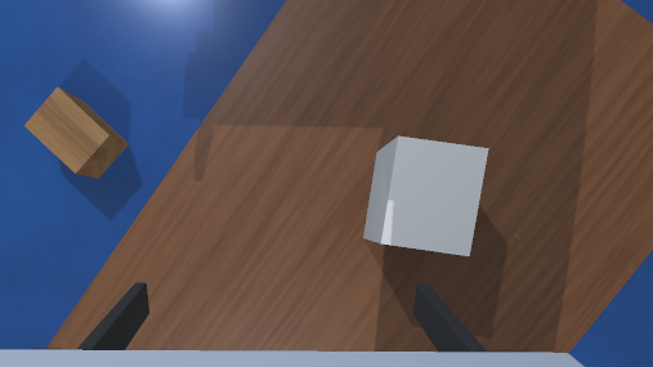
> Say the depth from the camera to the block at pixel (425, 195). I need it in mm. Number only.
172
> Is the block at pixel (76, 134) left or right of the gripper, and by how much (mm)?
100 left
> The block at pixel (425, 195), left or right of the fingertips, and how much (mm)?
61 right
